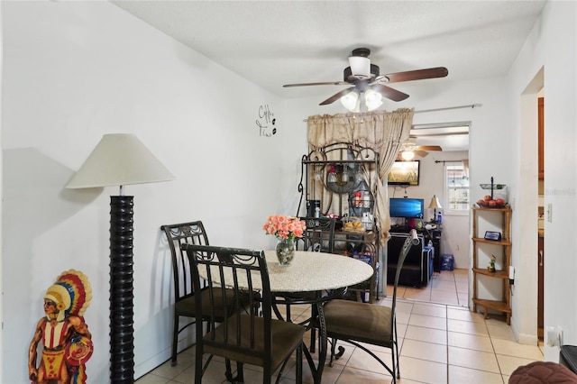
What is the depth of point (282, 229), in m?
2.324
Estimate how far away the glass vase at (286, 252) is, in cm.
237.5
